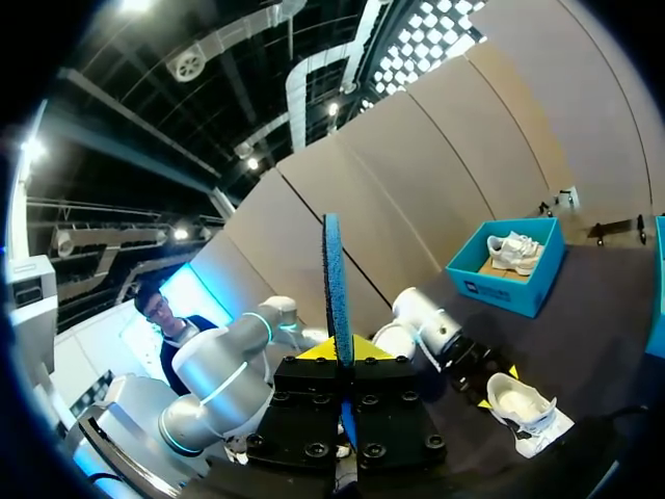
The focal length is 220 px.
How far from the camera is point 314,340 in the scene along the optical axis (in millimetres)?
623

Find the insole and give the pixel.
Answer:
(333,281)

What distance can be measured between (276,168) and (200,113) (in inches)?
158.46

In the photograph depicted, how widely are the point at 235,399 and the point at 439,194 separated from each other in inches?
81.16

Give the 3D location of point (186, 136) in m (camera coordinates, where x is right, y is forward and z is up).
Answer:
(-3.695, 3.461, 2.740)

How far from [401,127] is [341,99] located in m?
4.505

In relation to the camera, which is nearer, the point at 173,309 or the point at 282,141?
the point at 173,309

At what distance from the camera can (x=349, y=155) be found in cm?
177.1

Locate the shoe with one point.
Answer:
(524,404)

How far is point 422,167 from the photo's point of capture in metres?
1.791

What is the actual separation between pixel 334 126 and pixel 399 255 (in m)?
5.150

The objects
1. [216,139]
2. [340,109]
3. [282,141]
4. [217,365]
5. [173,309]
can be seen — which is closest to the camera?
[217,365]

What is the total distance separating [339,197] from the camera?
1707 mm

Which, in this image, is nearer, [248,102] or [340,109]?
[248,102]

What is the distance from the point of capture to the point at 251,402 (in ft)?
0.876

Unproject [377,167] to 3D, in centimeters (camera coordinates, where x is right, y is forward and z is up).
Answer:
(27.3, 181.9, 77.9)

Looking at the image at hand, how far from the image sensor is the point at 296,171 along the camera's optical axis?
62.13 inches

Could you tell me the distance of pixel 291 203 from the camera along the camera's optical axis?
5.275 feet

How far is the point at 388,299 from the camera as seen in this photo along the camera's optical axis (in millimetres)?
1821
